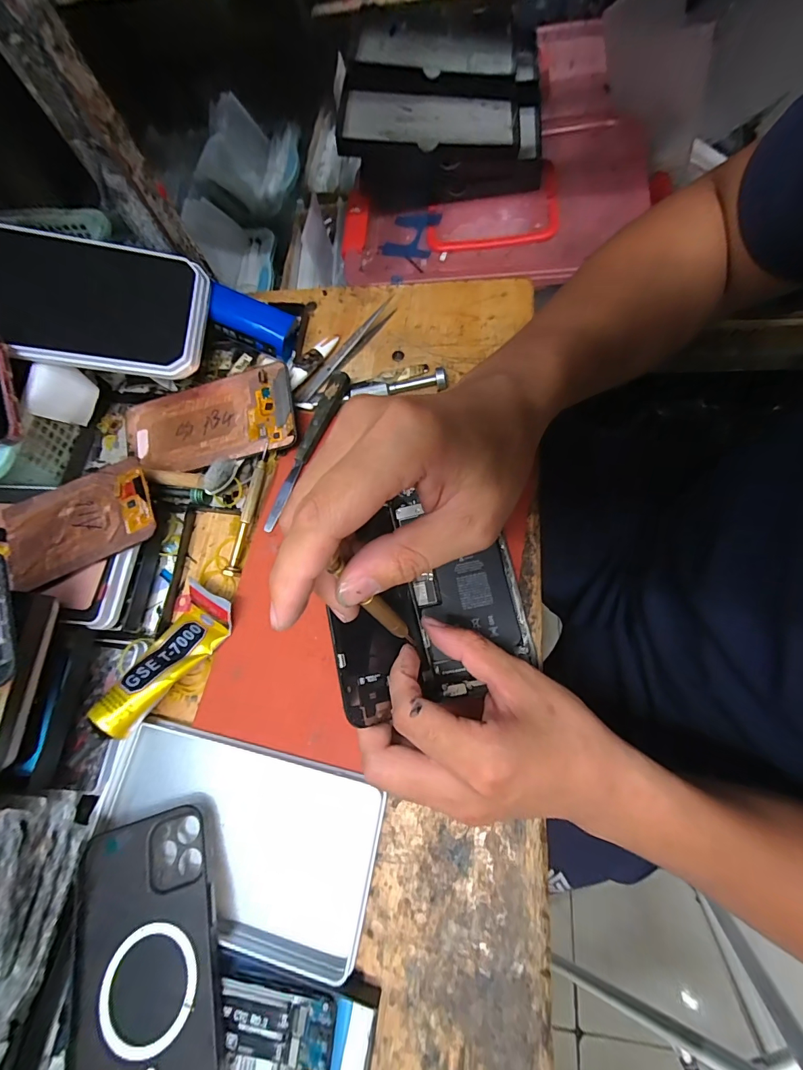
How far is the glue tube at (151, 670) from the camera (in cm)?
28.4
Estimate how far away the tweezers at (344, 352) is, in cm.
37.5
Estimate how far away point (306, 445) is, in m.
0.33
